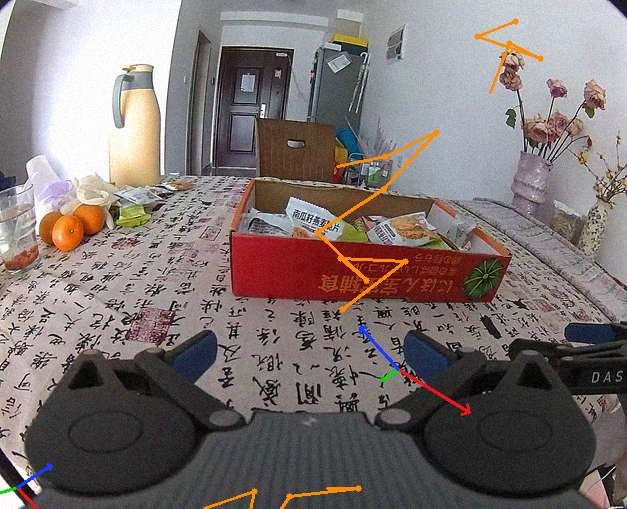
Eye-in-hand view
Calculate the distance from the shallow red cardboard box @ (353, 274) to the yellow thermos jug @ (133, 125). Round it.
Somewhere around 60 centimetres.
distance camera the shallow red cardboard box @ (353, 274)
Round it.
Looks like 29 centimetres.
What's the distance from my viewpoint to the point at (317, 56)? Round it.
The point at (317, 56) sits about 262 centimetres away.
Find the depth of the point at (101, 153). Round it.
Approximately 226 centimetres.
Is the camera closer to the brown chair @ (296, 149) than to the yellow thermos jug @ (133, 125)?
No
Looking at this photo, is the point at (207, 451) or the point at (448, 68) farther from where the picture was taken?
the point at (448, 68)
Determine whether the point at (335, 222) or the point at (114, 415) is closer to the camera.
The point at (114, 415) is in front.
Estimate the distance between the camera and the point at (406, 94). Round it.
It's about 186 centimetres away.
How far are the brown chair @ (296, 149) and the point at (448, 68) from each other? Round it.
They're about 106 centimetres apart.
